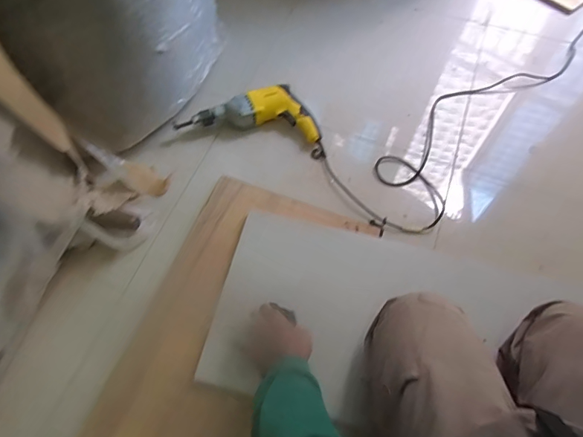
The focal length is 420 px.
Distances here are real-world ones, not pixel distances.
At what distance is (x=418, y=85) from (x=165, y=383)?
4.621 ft

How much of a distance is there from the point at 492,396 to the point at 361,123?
1.44 metres

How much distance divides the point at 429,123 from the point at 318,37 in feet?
2.06

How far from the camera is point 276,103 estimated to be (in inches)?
41.84

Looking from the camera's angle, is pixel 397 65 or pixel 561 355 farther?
pixel 397 65

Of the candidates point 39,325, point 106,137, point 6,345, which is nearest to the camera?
point 6,345

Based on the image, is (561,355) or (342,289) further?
(342,289)

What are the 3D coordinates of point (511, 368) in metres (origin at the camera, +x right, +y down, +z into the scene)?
(0.377, 0.258, 0.746)

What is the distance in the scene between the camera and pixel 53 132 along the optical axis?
0.76m

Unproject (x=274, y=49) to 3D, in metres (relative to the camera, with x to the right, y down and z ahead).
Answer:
(-0.068, -0.644, 1.594)

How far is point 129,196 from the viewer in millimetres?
928

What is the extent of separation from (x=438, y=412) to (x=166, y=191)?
2.409ft

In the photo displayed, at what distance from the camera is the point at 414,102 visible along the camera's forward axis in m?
1.71

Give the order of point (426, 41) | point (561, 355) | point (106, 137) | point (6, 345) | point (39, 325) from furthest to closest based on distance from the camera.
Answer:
point (426, 41), point (106, 137), point (39, 325), point (6, 345), point (561, 355)

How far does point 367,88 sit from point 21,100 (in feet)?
4.32

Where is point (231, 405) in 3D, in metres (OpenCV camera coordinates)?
(-0.111, 0.344, 0.764)

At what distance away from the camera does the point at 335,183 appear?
1.02m

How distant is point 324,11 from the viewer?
1476 millimetres

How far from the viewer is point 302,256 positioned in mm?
885

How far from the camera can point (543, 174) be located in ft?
3.90

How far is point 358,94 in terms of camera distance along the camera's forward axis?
5.657ft

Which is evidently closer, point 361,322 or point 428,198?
point 361,322

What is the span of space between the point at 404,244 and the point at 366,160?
9.68 inches
